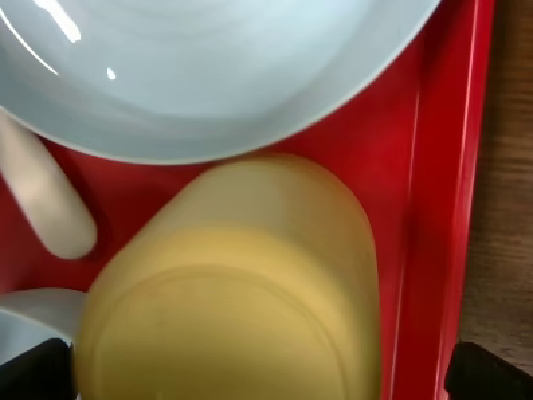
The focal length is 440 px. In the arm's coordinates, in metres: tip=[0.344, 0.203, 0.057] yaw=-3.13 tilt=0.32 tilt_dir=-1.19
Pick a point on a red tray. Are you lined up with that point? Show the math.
Red tray: at (395, 142)
Spot straight below the gripper: (257, 363)
Error right in the picture ≈ 0.039 m
Error up in the picture ≈ 0.049 m
Picture right, in the arm's axes = (cos(yaw), sin(yaw)) = (cos(-3.13), sin(-3.13)) = (-1.000, -0.012)
Picture up, in the arm's axes = (-sin(yaw), cos(yaw)) = (0.012, -1.000)
Move = error right × picture right + error up × picture up = 0.039 × (-1.000, -0.012) + 0.049 × (0.012, -1.000) = (-0.038, -0.049) m
New position = tip + move = (0.344, 0.203) + (-0.038, -0.049) = (0.306, 0.154) m
Distance to move = √((-0.038)² + (-0.049)²) = 0.062 m
Lined up (within 0.02 m)? 0.062 ≥ 0.02, so no
